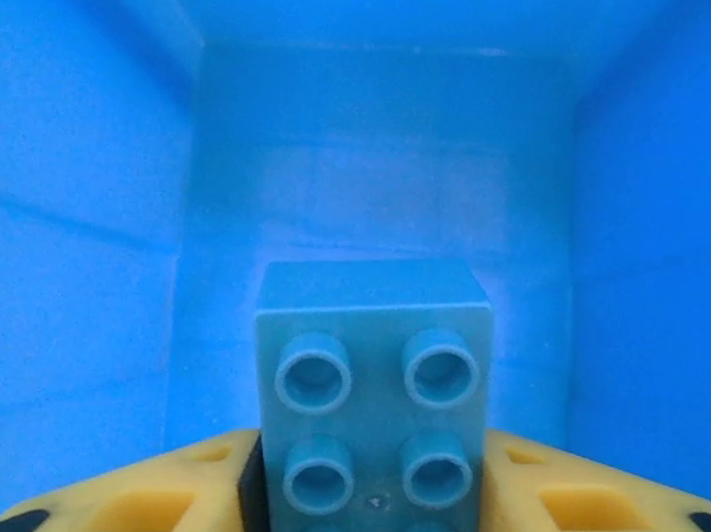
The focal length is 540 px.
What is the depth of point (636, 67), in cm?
12.9
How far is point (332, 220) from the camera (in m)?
0.173
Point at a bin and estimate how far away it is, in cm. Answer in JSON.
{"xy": [49, 199], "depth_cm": 11.1}
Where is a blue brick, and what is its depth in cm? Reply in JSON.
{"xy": [374, 379], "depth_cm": 7.3}
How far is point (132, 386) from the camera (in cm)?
14.8
